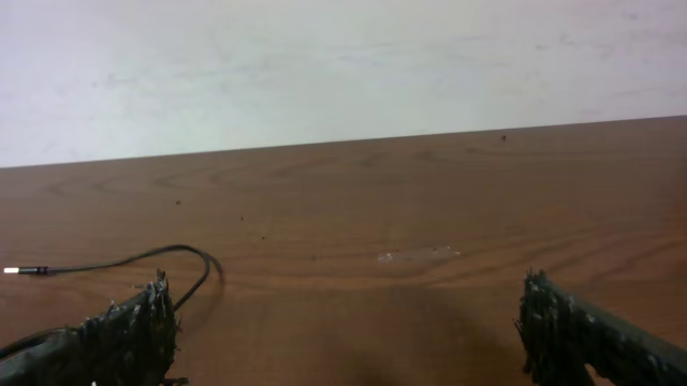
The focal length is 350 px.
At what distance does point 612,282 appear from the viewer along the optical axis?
292 mm

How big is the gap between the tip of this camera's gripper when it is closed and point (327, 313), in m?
0.217

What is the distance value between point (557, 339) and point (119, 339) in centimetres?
9.6

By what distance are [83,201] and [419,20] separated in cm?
58.0

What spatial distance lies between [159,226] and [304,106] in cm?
28.8

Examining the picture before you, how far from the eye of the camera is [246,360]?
271 mm

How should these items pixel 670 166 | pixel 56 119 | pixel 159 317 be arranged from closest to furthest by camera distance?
pixel 159 317, pixel 670 166, pixel 56 119

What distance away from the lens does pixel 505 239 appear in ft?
1.154

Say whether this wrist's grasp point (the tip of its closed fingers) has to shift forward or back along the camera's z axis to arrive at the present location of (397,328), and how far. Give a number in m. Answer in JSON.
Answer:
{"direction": "forward", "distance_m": 0.185}

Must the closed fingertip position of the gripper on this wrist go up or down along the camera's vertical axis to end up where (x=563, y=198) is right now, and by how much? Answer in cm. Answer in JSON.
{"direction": "up", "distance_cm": 2.6}

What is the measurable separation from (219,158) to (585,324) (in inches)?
23.66

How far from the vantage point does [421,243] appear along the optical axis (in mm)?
360

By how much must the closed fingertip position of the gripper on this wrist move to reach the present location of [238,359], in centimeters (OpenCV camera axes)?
(-8.0, 9.8, 17.7)

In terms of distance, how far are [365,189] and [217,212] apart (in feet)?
0.648

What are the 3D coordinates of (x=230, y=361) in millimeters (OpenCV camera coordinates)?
(-87, 134, 272)

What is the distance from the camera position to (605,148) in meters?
0.479

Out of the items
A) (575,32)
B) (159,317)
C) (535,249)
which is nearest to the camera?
(159,317)

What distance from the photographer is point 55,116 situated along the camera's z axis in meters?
0.610

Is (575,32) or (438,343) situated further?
(575,32)

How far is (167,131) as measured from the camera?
2.018 ft

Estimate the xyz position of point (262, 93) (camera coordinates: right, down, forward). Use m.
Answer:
(-0.129, -0.161, 0.574)

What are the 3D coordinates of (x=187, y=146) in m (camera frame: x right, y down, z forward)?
(-0.277, -0.082, 0.628)

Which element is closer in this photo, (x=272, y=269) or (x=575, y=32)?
(x=272, y=269)

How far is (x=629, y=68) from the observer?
1.755 ft

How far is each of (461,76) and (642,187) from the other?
0.281 metres

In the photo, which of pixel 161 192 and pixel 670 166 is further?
pixel 161 192

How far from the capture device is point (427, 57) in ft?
1.758
